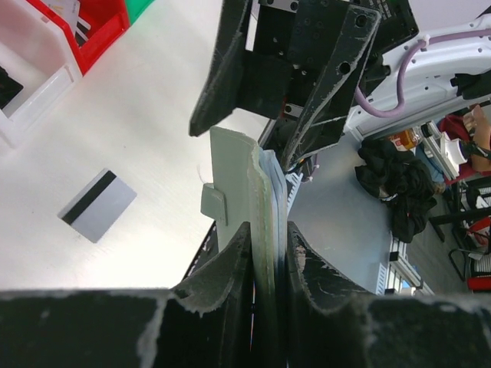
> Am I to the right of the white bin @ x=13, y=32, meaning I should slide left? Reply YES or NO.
YES.
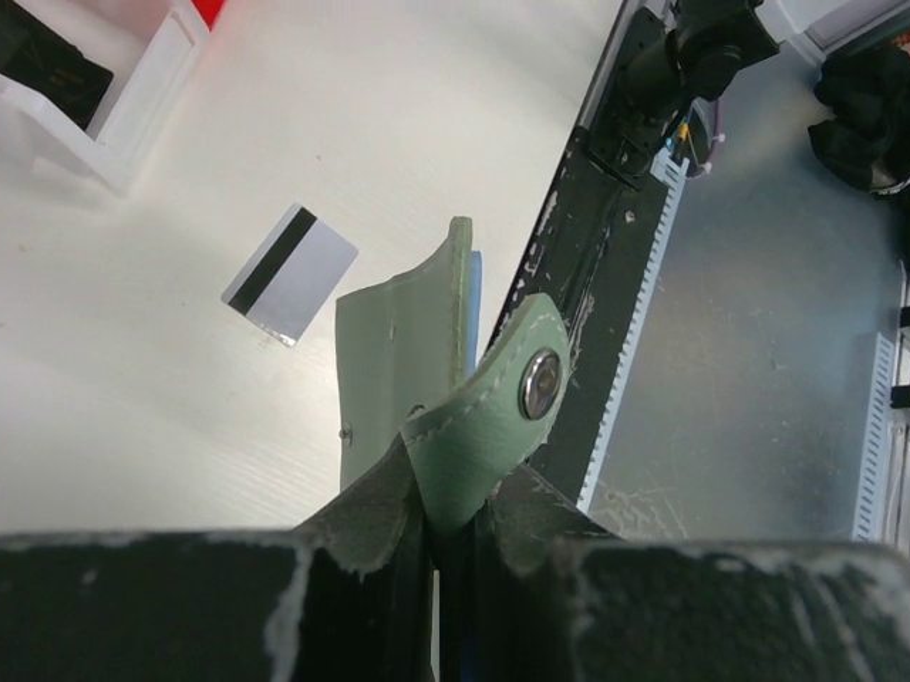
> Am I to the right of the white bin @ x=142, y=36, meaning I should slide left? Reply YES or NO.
YES.
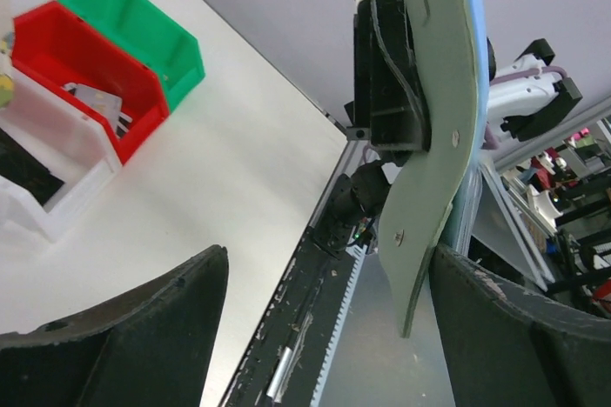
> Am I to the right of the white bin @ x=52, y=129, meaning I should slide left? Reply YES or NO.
YES.
